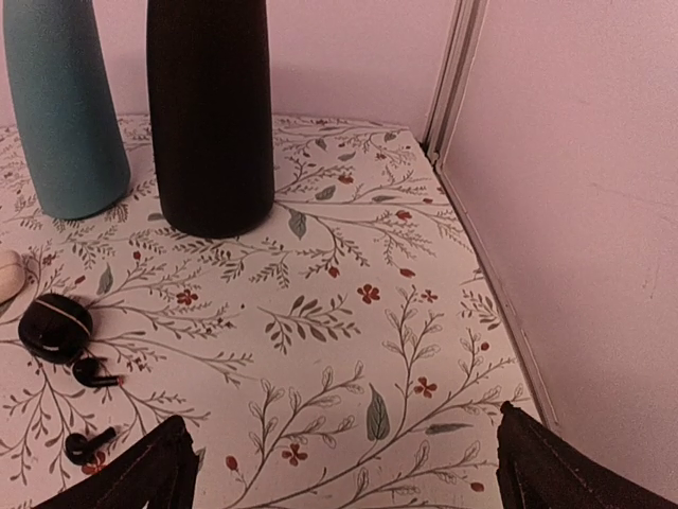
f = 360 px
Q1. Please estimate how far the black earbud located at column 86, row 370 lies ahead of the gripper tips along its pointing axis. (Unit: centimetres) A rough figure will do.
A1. about 6 centimetres

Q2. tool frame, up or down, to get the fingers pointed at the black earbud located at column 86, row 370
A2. down

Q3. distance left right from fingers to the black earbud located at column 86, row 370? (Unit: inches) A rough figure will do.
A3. 6 inches left

